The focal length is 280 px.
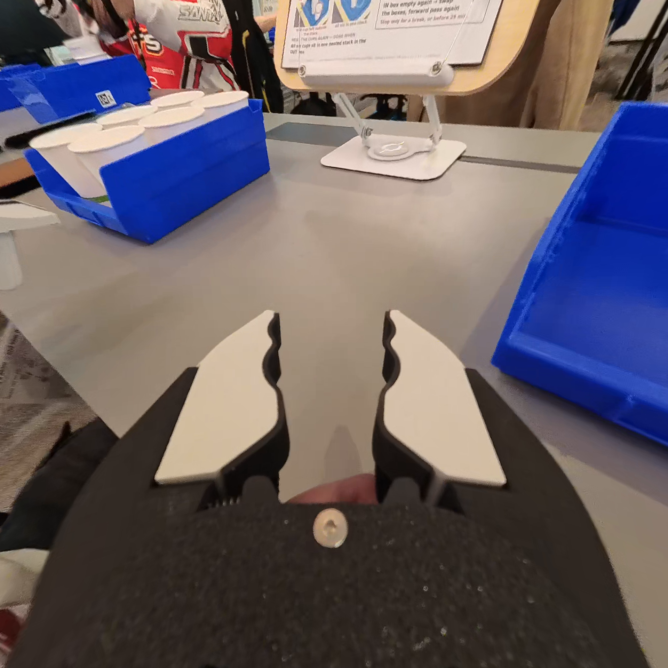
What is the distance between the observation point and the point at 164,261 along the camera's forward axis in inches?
14.28

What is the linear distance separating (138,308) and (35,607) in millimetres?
321

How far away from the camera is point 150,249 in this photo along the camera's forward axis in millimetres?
387

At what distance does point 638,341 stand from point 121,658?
31.6cm

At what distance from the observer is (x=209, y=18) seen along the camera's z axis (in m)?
0.921

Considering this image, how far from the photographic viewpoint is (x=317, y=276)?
31.0cm

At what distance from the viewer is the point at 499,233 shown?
0.326m

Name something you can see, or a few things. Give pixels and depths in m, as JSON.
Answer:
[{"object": "cups", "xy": [108, 144], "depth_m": 0.328}]

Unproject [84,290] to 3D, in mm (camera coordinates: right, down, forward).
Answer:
(-302, -53, 340)

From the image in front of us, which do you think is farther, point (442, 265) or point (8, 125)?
point (8, 125)

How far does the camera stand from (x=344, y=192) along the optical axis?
43.6 centimetres

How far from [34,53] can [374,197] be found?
4.185m

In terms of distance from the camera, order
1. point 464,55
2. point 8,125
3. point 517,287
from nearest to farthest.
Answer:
point 517,287
point 464,55
point 8,125

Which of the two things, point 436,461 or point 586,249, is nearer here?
point 436,461

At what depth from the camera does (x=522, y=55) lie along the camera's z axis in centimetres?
104.3

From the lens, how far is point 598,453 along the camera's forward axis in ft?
0.560

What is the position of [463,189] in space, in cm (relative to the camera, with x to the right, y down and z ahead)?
(18.7, -20.8, 40.3)

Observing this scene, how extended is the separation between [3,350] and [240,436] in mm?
811
